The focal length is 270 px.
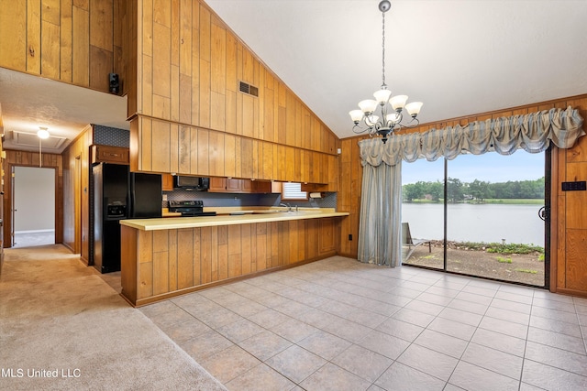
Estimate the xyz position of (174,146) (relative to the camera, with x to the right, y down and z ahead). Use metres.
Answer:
(-1.46, -0.60, 3.36)

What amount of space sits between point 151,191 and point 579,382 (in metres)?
5.45

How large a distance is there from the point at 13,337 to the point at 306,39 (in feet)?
14.7

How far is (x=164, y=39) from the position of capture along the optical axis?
3260 millimetres

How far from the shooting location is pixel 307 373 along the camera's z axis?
6.35 feet

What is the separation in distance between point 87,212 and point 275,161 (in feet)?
11.7

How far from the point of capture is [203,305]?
10.2ft

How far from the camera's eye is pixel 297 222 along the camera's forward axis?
5051mm

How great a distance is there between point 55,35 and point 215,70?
1.76 m

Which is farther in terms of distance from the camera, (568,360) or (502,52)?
(502,52)

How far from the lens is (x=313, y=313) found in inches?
115

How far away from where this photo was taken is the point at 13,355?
2105 millimetres

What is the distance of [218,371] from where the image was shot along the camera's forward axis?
6.37 ft

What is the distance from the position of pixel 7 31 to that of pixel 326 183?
483 centimetres

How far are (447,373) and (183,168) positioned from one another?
10.9ft

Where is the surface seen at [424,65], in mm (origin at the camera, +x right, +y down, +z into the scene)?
(1729, -1723, 3611)

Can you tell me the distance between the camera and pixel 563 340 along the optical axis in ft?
7.91

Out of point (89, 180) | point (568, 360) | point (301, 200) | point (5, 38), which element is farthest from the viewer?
point (301, 200)

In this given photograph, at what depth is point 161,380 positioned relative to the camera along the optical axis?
184cm

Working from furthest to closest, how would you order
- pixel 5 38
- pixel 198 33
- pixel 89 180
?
pixel 89 180 > pixel 198 33 > pixel 5 38

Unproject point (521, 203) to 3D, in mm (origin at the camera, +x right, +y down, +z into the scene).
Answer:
(3506, 127, 4199)

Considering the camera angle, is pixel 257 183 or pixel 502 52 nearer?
pixel 502 52

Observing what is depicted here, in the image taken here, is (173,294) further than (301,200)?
No
